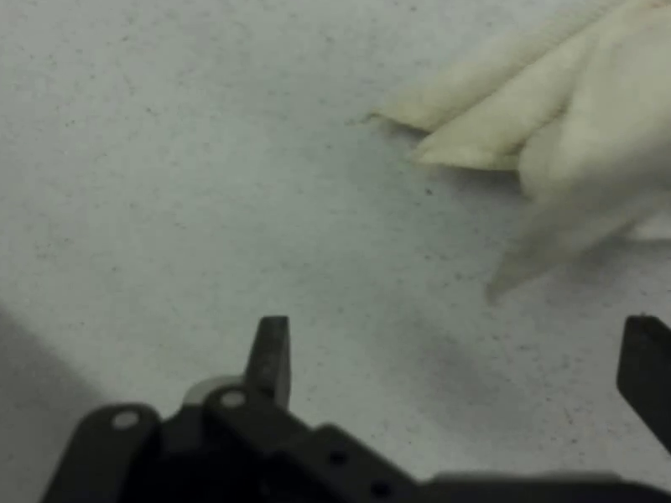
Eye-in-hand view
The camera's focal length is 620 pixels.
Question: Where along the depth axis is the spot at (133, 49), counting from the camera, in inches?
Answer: 11.0 inches

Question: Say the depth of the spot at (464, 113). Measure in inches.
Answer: 8.9 inches

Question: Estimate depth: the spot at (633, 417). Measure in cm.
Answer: 27.9 centimeters

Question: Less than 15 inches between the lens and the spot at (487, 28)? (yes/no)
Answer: yes

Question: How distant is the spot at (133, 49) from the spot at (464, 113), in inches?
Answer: 6.1 inches

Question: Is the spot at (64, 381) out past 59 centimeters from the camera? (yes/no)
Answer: no

